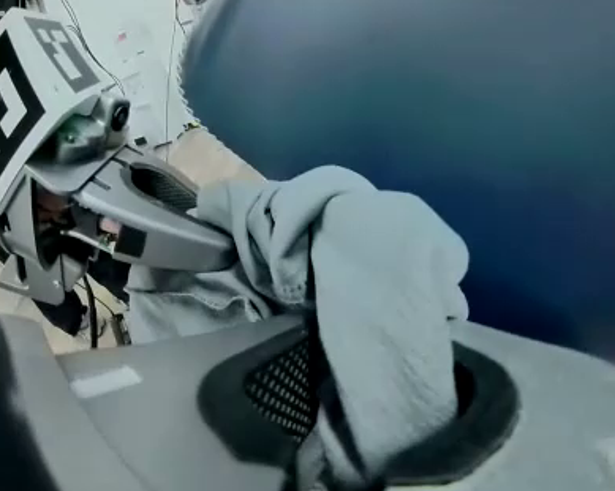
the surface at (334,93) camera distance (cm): 12.6
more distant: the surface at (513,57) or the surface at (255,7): surface at (255,7)
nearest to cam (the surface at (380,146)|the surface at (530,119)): surface at (530,119)
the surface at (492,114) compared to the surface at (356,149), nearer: surface at (492,114)
